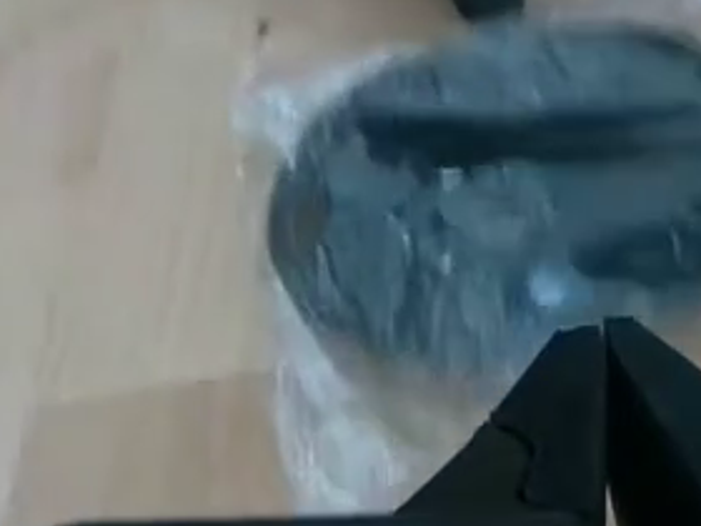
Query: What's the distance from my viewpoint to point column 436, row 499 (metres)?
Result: 0.06 m
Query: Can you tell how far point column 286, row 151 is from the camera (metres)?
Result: 0.17 m
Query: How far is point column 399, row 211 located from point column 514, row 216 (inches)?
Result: 1 in
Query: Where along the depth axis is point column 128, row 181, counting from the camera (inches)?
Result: 7 in
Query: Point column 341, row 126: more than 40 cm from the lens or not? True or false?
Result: false
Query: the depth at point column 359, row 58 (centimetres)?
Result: 18 cm
